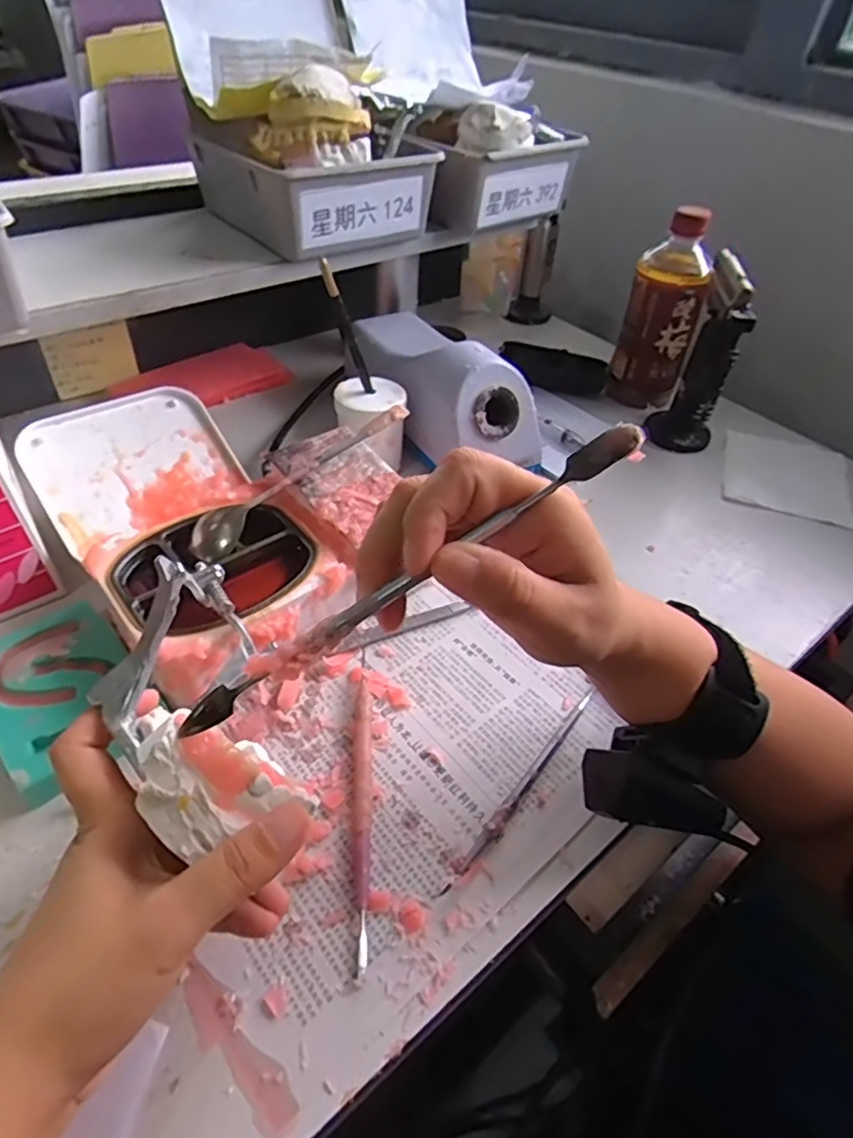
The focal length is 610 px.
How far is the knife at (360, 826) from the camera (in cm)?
32.1
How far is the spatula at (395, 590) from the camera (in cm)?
20.9
